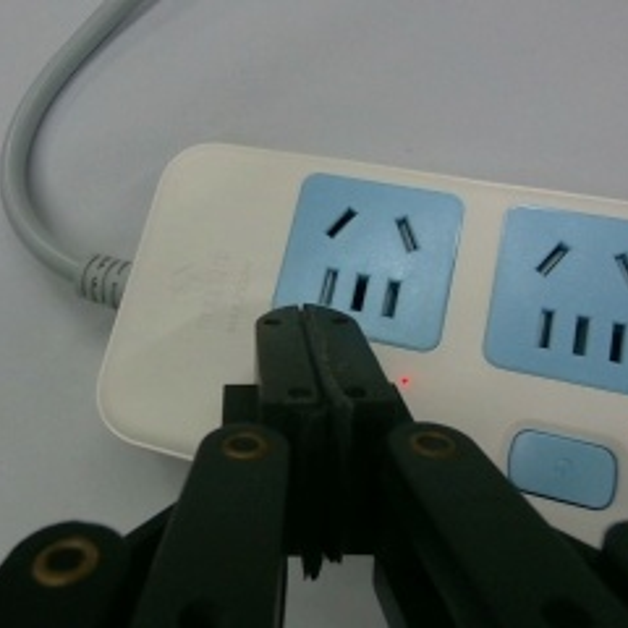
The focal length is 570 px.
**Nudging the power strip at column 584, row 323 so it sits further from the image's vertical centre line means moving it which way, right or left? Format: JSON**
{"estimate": "right"}

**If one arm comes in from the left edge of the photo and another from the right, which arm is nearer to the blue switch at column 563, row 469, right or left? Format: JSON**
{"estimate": "right"}

